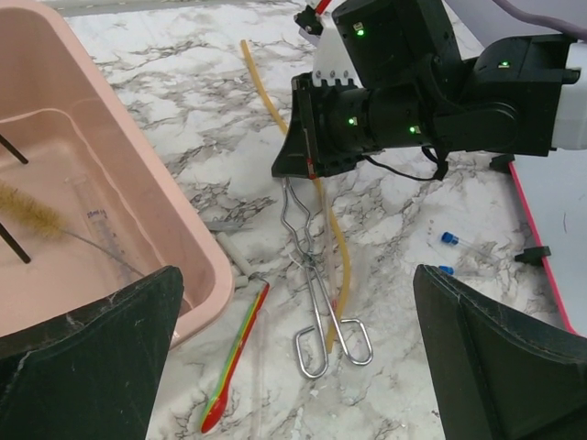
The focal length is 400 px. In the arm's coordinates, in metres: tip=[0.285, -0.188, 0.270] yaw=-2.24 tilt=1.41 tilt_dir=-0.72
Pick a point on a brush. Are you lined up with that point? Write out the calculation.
Brush: at (3, 197)
Going straight down, the gripper lands at: (224, 380)
Offset right in the picture ≈ -0.220 m
Offset up in the picture ≈ 0.148 m
Picture right, in the arm's axes = (cos(yaw), sin(yaw)) = (cos(-2.24), sin(-2.24)) = (-0.620, -0.784)
Picture up, in the arm's axes = (-sin(yaw), cos(yaw)) = (0.784, -0.620)
Move = offset right × picture right + offset up × picture up = -0.220 × (-0.620, -0.784) + 0.148 × (0.784, -0.620) = (0.252, 0.081) m
Goal = tip + move = (0.285, -0.188) + (0.252, 0.081) = (0.537, -0.107) m
Length of the move = √(0.252² + 0.081²) = 0.265 m
Lined up (within 0.02 m)? 0.265 ≥ 0.02, so no
